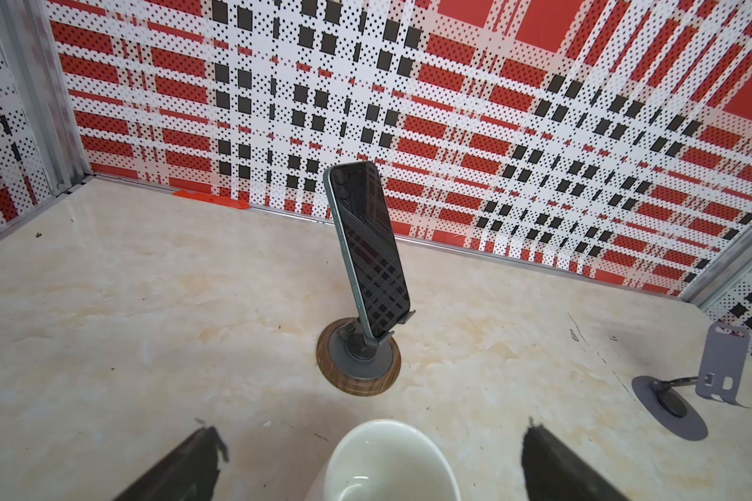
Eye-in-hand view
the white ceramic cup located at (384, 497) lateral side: right
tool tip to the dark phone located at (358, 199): 213 mm
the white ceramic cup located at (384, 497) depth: 238 mm
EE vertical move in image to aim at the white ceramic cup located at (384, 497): down
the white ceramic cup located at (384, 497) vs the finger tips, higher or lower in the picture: lower
